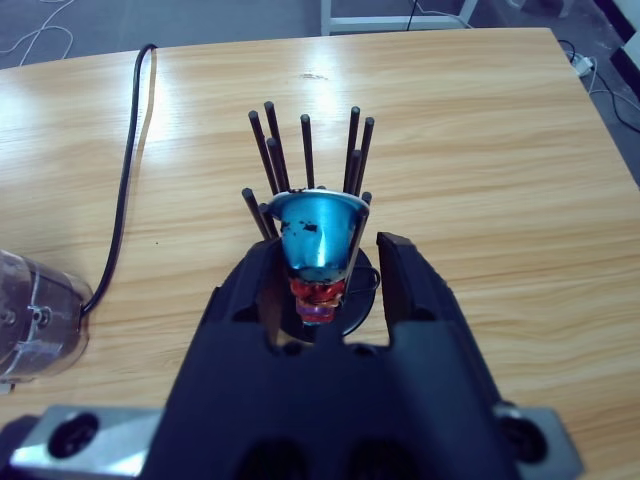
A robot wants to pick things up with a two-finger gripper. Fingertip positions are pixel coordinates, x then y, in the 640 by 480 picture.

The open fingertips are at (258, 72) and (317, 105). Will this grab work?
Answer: No

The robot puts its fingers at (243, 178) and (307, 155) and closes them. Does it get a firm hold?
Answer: Yes

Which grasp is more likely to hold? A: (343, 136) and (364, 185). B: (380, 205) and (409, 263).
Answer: A

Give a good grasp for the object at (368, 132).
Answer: [[327, 167], [383, 152]]

